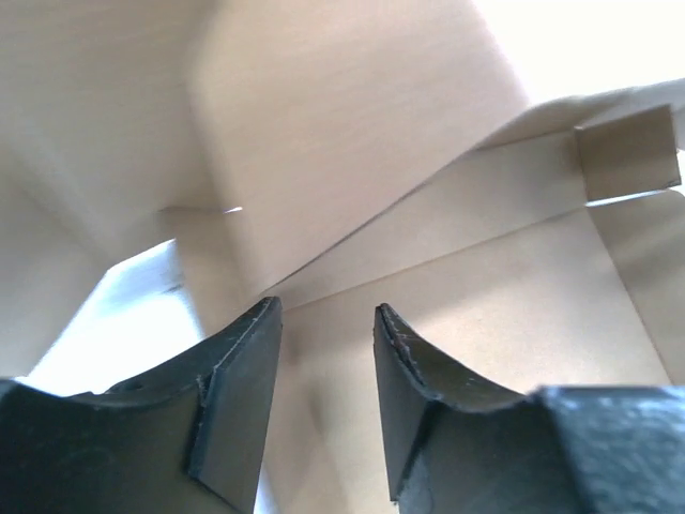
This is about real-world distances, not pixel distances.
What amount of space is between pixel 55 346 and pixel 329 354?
126mm

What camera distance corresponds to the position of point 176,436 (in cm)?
6.0

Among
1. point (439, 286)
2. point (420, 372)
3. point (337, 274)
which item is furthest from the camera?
point (439, 286)

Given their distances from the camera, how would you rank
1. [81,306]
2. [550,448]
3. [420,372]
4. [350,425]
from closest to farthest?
[550,448]
[420,372]
[81,306]
[350,425]

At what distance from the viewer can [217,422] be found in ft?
0.261

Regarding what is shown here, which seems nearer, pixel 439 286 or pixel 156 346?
pixel 156 346

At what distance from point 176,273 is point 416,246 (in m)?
0.140

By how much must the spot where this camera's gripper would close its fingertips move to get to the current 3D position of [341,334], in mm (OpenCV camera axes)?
(6, 22, 79)

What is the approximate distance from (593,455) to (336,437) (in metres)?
0.198

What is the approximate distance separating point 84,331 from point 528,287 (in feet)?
0.863

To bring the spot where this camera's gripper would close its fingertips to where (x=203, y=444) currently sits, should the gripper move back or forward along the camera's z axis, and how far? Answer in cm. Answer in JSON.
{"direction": "back", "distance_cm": 7.8}

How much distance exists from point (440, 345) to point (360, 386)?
0.187 ft

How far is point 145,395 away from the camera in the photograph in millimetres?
67

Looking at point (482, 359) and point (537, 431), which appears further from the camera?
point (482, 359)

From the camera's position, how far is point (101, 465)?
0.047 meters

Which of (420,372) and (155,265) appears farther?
(155,265)

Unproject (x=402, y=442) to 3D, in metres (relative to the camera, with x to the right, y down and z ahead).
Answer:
(0.012, 0.035, 0.082)

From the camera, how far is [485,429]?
0.043m

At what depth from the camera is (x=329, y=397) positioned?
0.709ft

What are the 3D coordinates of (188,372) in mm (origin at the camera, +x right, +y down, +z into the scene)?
(-30, 22, 84)

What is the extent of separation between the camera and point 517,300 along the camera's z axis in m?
0.279

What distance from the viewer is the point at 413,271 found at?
0.257 m

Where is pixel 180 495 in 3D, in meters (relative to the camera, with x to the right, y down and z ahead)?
(-0.026, 0.038, 0.067)

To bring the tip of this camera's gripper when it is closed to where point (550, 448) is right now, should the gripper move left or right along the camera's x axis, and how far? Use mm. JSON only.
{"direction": "right", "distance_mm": 21}

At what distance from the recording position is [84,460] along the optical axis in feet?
0.146

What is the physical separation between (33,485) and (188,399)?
0.028m

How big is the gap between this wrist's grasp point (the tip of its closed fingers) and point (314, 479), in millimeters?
103
